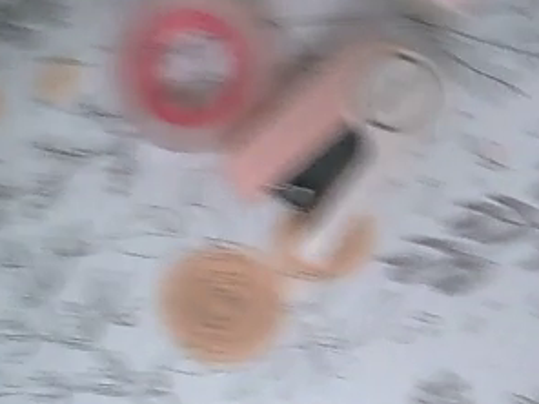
<question>Which side should I shove the tape roll from, right or left, so it slides out of the frame across the closer side edge?
(a) left
(b) right</question>
<answer>(b) right</answer>
<question>After a vertical flip of this frame, where would the tape roll appear: right or left?
(a) right
(b) left</question>
<answer>(b) left</answer>
<question>Reading the photo row by row from the bottom, which of the tape roll or the clip would you reach first?
(a) the clip
(b) the tape roll</question>
<answer>(a) the clip</answer>
